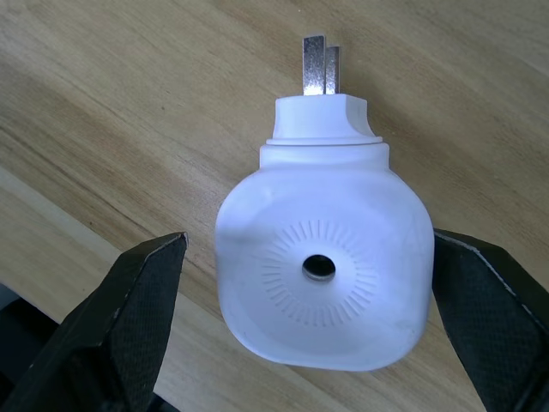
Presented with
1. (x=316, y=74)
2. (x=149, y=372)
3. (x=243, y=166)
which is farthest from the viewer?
(x=243, y=166)

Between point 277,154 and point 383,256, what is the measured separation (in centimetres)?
3.6

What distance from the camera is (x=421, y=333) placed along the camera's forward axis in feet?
0.27

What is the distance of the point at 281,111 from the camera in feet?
0.30

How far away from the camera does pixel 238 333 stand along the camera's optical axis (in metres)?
0.09

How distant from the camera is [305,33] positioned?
103 millimetres

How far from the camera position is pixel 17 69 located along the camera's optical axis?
0.395 feet

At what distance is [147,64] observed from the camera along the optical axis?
112 mm

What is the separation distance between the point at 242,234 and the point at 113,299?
0.03 metres

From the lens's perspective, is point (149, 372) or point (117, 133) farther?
point (117, 133)

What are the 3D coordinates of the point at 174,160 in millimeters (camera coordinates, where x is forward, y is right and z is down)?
(118, -35, -16)

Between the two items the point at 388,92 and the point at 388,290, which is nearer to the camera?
the point at 388,290

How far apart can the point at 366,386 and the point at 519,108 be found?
0.356 feet

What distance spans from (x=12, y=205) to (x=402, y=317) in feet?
0.50

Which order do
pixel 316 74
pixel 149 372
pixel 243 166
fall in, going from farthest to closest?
1. pixel 243 166
2. pixel 316 74
3. pixel 149 372

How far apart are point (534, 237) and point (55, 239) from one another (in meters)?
0.17

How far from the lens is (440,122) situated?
0.10 metres

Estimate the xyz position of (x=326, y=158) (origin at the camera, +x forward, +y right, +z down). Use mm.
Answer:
(83, 13, -12)

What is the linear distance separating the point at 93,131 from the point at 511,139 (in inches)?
5.50

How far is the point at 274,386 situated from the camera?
132mm

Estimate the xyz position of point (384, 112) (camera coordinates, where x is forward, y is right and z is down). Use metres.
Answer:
(0.103, 0.034, -0.030)

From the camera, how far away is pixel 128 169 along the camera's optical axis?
122 mm

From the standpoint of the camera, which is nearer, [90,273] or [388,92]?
[388,92]
